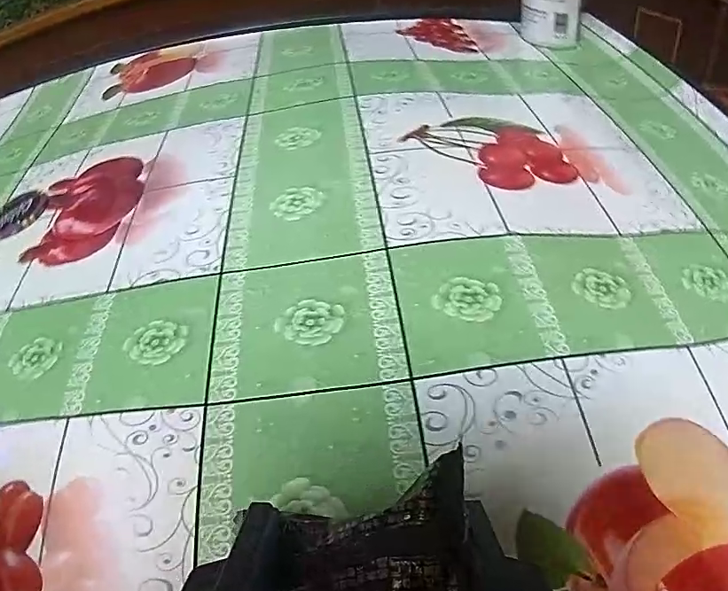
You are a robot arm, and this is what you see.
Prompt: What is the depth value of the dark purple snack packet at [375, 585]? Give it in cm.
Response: 10.1 cm.

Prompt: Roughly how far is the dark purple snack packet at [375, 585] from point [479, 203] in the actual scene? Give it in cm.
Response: It's about 15.5 cm.

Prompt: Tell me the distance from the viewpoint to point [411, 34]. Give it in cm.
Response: About 38.0 cm from the camera.

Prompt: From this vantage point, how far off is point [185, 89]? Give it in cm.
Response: Around 33.3 cm.

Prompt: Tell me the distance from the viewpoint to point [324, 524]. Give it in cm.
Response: About 12.1 cm.

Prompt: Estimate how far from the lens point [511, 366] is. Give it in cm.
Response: 15.5 cm.

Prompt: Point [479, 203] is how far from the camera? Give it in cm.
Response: Close to 21.4 cm.

